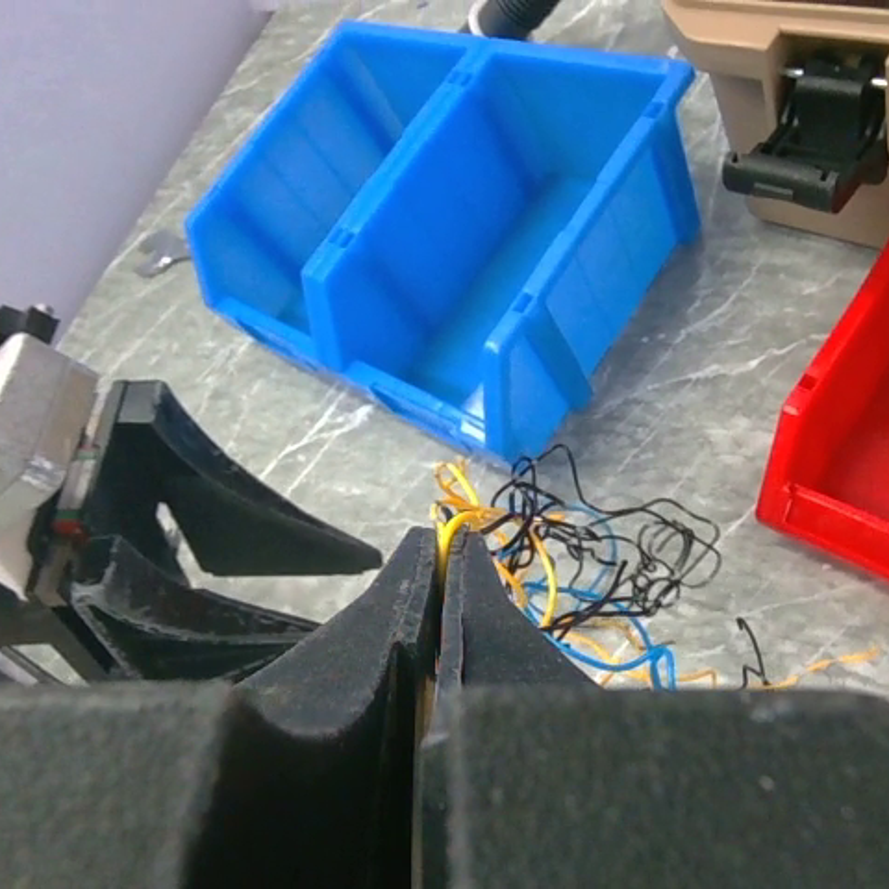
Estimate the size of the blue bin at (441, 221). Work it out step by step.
Actual size ~ 24.6 cm
Edges: (343, 379), (557, 47)
Size in the image = sqrt((557 - 343)**2 + (379 - 47)**2) = 395 px
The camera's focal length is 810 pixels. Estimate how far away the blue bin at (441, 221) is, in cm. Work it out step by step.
Depth = focal length * actual size / size in the image = 810 * 24.6 / 395 = 50.4 cm
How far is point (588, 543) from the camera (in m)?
0.47
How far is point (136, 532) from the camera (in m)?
0.27
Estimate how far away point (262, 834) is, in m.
0.04
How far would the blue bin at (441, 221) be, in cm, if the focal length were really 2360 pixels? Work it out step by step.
Depth = focal length * actual size / size in the image = 2360 * 24.6 / 395 = 147.0 cm
